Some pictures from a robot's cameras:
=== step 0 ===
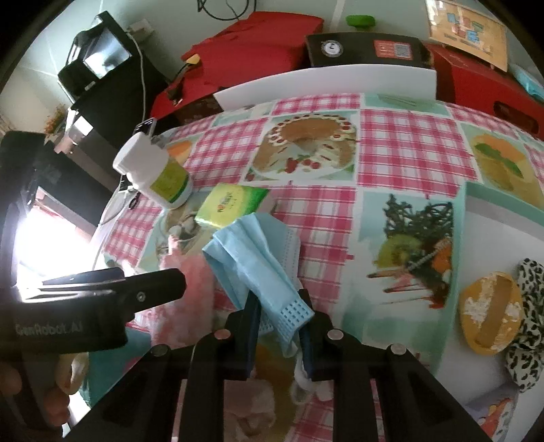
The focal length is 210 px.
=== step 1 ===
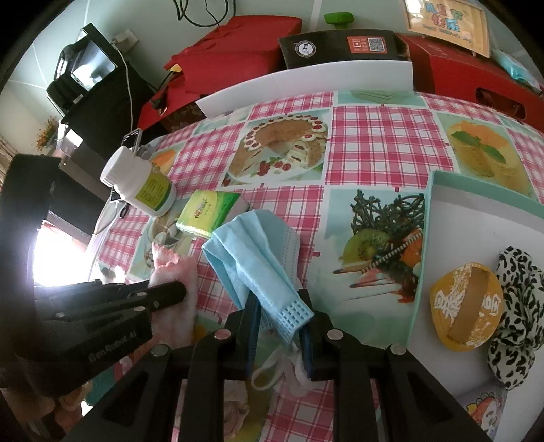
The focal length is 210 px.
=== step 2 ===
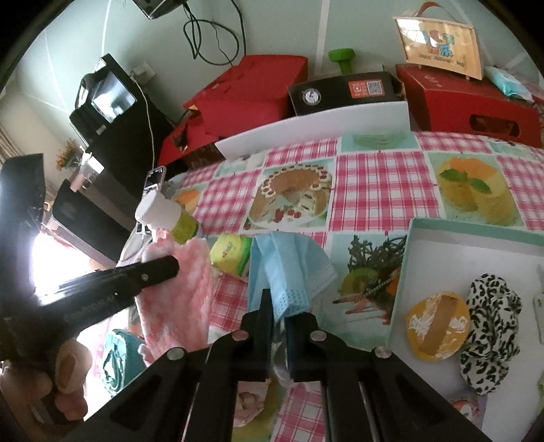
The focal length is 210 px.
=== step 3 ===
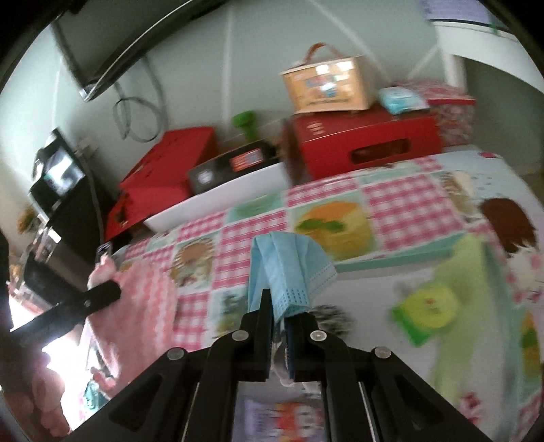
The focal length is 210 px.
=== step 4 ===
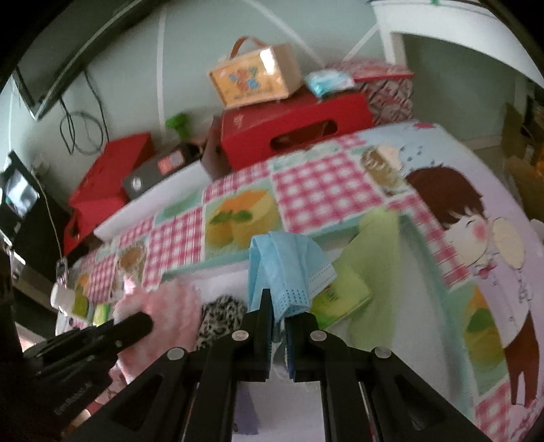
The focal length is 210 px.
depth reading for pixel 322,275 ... 12.9 centimetres
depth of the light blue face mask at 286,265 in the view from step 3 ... 11.5 centimetres
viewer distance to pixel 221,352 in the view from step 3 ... 6.8 centimetres
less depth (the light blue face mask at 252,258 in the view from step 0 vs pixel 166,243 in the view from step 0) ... The light blue face mask at 252,258 in the view from step 0
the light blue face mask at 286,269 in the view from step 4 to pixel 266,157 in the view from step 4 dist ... 35.4 centimetres
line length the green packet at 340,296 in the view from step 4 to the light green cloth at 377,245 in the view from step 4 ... 5.8 centimetres
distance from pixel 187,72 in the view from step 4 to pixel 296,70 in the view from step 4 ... 32.7 centimetres
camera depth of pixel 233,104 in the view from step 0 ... 35.2 centimetres
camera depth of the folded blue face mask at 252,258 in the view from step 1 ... 11.3 centimetres
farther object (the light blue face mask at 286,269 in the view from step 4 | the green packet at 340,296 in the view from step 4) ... The green packet
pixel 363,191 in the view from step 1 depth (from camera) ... 15.5 centimetres
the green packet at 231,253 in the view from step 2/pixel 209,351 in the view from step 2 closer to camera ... Pixel 209,351 in the view from step 2
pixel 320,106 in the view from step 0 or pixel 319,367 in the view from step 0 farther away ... Pixel 320,106 in the view from step 0
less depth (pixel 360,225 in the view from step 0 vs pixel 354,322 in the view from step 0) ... Pixel 354,322 in the view from step 0
